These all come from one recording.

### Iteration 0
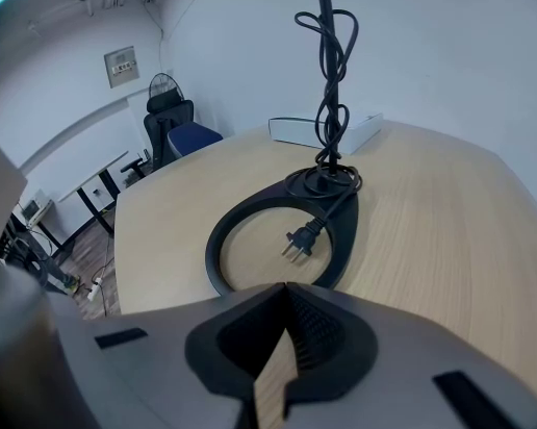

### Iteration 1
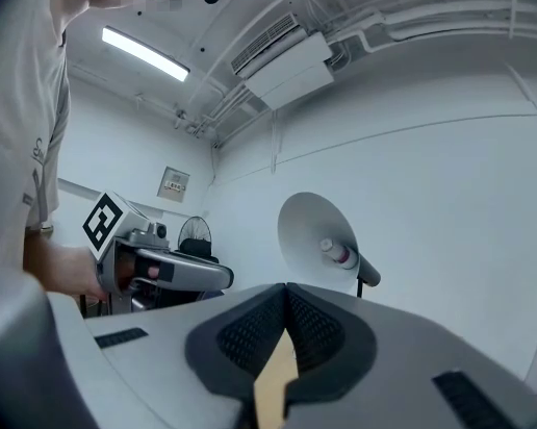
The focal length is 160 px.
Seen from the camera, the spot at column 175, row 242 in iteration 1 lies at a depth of 2.58 metres.
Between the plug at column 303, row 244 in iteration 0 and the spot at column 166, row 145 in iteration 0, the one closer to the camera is the plug at column 303, row 244 in iteration 0.
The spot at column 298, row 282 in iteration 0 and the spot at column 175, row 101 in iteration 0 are 1.61 metres apart.
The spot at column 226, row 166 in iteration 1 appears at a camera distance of 2.73 metres.
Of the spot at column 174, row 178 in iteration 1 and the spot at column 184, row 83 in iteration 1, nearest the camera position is the spot at column 184, row 83 in iteration 1.
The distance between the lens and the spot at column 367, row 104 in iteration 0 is 0.58 metres.
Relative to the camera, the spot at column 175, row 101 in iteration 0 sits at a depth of 1.07 metres.
